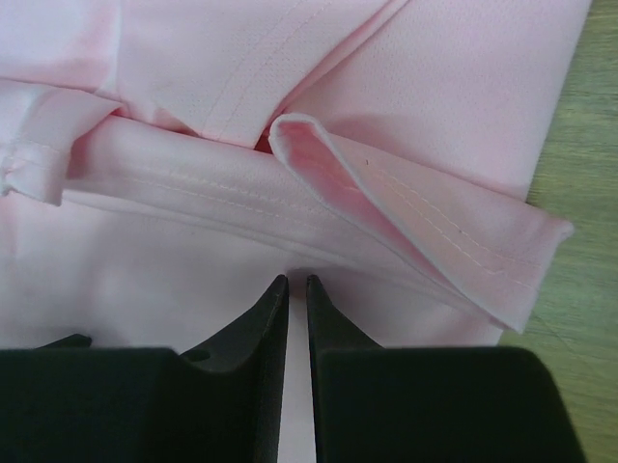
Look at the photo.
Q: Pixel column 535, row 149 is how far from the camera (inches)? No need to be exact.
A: Depth: 5 inches.
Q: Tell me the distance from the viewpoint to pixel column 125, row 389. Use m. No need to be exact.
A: 0.03 metres, roughly.
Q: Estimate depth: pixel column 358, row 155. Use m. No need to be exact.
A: Its depth is about 0.12 metres.
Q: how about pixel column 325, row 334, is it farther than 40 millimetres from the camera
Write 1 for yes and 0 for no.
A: 1
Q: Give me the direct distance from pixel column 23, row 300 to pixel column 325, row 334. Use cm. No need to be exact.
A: approx 17 centimetres
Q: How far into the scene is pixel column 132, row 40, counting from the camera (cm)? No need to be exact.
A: The depth is 13 centimetres.
